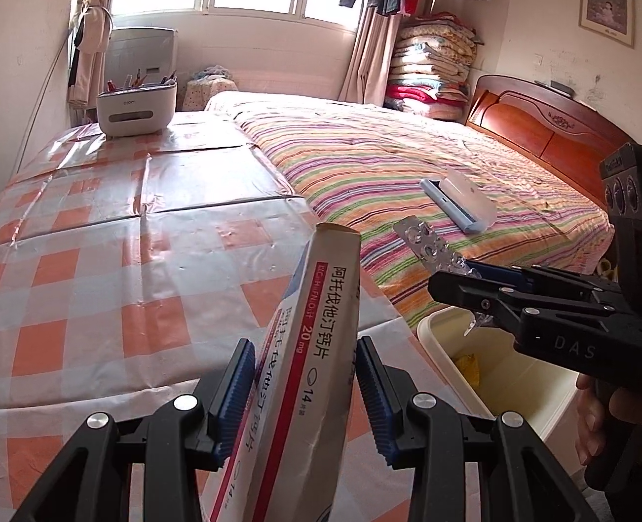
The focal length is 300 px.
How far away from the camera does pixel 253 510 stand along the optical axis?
2.56 inches

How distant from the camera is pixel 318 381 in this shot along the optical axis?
0.10 metres

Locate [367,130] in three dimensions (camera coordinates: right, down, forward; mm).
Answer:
(151, -415, 899)

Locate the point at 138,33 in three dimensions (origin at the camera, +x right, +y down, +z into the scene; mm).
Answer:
(-1111, -1448, 1235)

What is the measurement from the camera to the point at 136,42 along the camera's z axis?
4.151 feet

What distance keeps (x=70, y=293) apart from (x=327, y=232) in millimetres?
253

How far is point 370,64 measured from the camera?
235.9cm

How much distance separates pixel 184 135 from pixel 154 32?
150.4 cm

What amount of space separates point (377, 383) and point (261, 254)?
24.4 cm

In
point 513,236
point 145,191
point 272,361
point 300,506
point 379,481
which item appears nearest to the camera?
point 300,506

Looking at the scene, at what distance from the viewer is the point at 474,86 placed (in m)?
2.14

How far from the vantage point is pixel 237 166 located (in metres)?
0.50

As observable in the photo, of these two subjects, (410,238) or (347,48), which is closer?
(410,238)

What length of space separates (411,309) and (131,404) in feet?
0.96

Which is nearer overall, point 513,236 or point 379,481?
point 379,481

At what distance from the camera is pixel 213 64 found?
2.01 metres

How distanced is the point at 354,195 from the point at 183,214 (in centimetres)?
26.0

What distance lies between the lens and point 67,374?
15.5cm

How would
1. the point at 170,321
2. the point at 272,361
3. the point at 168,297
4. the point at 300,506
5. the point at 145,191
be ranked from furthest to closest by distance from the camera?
1. the point at 145,191
2. the point at 168,297
3. the point at 170,321
4. the point at 272,361
5. the point at 300,506

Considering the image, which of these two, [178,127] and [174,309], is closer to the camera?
[174,309]

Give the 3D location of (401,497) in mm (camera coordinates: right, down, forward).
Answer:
(54, 148, 143)

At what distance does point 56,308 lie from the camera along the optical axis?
0.20 metres

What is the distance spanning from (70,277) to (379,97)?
281.3 cm
